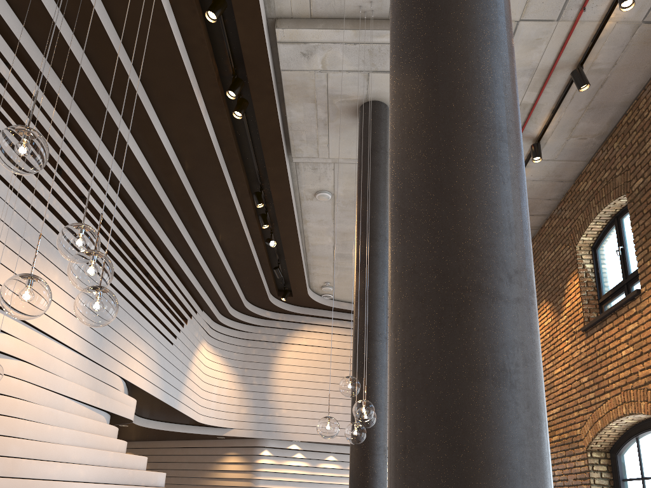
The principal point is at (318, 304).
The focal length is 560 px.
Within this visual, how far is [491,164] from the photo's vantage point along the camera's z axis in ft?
4.63

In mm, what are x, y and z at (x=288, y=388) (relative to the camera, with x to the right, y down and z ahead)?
(-728, 2035, 13579)

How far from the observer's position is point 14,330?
17.4 ft

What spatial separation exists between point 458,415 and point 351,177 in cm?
784

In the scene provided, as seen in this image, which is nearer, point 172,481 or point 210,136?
point 210,136

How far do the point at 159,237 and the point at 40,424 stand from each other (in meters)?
4.06

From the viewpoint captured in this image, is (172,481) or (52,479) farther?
(172,481)

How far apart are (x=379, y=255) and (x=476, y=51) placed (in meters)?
4.64

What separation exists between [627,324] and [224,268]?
277 inches

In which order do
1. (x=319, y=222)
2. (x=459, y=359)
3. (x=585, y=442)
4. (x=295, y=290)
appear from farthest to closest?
(x=295, y=290) > (x=319, y=222) > (x=585, y=442) > (x=459, y=359)

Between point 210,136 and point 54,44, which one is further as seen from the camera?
point 210,136

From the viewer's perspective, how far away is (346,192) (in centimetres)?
914

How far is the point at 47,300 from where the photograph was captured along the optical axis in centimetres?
201

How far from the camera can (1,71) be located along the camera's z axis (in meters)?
5.05

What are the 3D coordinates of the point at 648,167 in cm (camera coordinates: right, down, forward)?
(381, -159, 649)

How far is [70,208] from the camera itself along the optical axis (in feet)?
20.5

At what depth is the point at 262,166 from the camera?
333 inches

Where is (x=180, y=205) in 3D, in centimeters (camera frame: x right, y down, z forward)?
(-214, -153, 868)

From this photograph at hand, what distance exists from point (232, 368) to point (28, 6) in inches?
379

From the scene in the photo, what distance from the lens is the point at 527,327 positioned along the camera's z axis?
1305mm

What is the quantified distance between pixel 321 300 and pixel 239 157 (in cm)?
610

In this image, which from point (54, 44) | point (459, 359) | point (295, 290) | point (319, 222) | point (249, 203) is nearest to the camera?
point (459, 359)

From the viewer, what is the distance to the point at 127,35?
18.8ft
